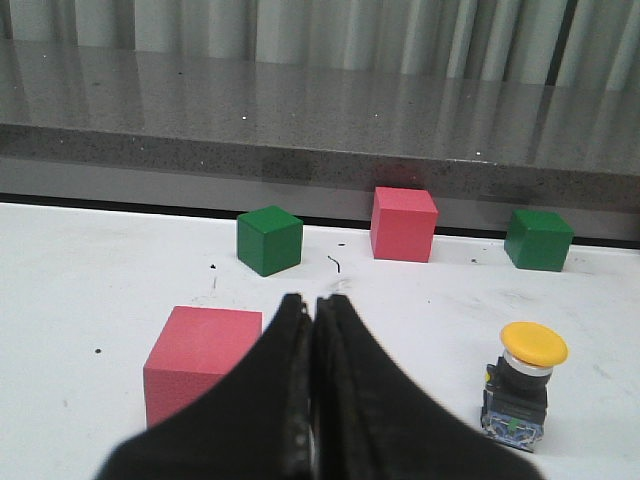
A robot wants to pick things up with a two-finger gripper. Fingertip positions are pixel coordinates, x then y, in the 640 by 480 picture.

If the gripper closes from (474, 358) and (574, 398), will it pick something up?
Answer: Yes

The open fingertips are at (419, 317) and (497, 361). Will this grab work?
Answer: No

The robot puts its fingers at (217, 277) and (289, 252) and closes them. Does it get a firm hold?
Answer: No

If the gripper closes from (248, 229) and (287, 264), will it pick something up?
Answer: Yes

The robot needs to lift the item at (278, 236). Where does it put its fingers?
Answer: [[240, 263], [313, 241]]

